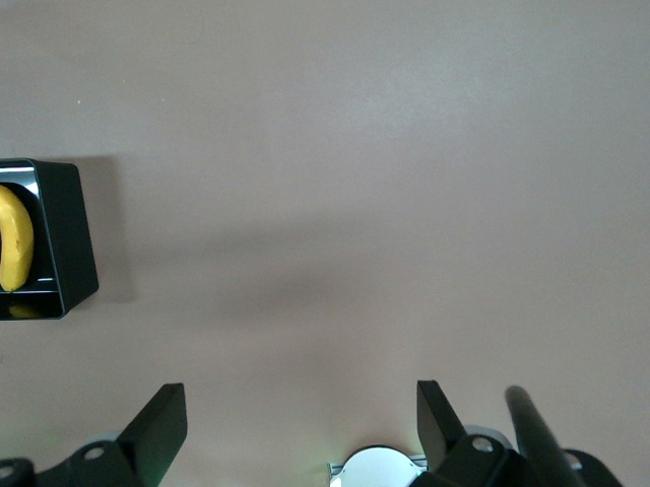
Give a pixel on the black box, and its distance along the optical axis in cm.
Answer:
(66,238), 59.9 cm

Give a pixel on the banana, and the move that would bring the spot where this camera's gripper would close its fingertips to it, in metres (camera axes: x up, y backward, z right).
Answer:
[15,238], offset (0.070, -0.462, -0.491)

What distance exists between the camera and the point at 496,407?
0.70 m

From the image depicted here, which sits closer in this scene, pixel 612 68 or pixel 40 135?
pixel 612 68

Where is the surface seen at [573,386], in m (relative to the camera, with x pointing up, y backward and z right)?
(-0.247, -0.682, 0.431)

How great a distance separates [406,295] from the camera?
663 mm

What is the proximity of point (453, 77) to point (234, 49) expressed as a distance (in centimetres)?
33.2

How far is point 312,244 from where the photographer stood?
0.65 meters

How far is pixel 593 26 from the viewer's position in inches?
21.88

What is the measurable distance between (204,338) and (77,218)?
0.948 feet

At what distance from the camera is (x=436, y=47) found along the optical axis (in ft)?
1.88

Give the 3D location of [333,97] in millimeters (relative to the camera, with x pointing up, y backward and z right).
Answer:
(225, -598, 9)

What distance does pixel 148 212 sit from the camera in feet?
2.15

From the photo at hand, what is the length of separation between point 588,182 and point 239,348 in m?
0.64

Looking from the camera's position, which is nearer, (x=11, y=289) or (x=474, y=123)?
(x=474, y=123)

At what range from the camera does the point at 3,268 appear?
64.0 centimetres

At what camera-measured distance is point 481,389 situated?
0.69 metres

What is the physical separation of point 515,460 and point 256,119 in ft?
1.94

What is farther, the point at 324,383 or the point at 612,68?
the point at 324,383
